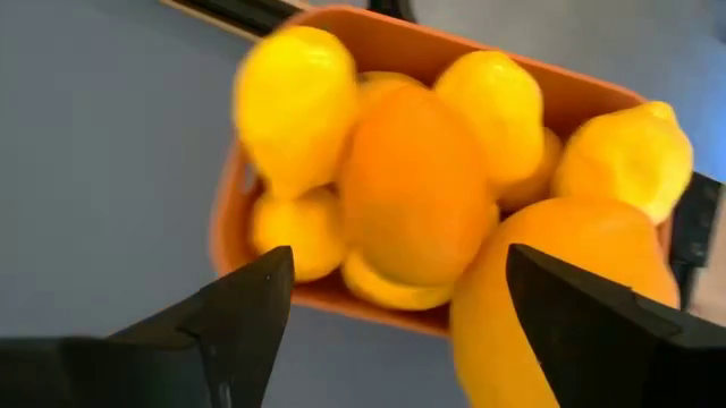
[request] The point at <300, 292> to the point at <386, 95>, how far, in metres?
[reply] I get 0.104 metres.
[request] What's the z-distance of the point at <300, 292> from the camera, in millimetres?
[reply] Roughly 185 millimetres from the viewpoint.
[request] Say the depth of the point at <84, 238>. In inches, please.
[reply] I'd say 8.7 inches.
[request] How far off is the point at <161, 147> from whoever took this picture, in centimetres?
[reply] That's 23.4 centimetres.
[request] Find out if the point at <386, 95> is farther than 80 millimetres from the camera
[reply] Yes
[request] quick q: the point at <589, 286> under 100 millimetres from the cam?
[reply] Yes
